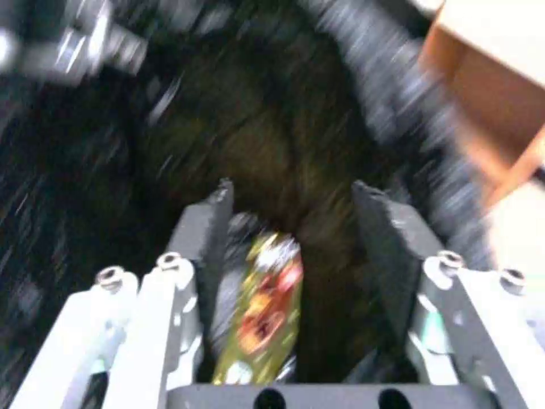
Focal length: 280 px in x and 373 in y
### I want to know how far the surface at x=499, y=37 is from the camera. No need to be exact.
Close to 0.75 metres.

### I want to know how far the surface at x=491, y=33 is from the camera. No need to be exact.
Close to 0.77 metres.

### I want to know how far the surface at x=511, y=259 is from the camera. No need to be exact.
Close to 0.73 metres.

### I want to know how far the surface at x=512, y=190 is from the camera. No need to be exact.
Close to 0.93 metres.

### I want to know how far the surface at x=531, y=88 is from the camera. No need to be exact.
Close to 0.83 metres.

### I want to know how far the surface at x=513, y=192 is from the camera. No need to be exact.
Close to 0.93 metres.

